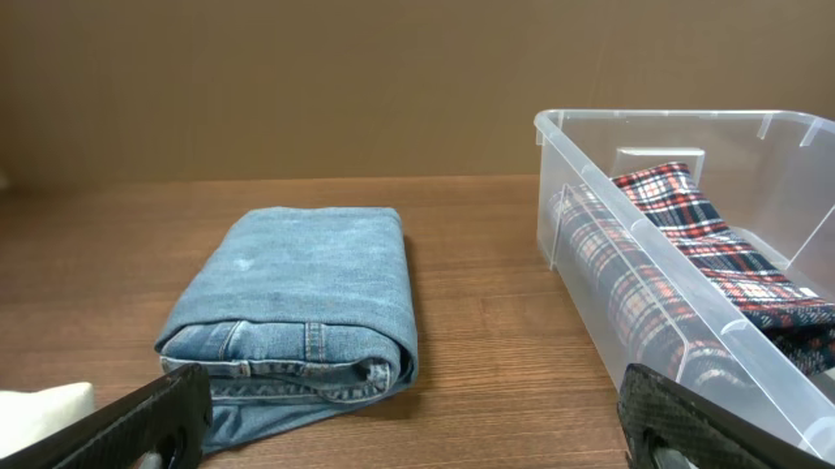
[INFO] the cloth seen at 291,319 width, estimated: 18 cm
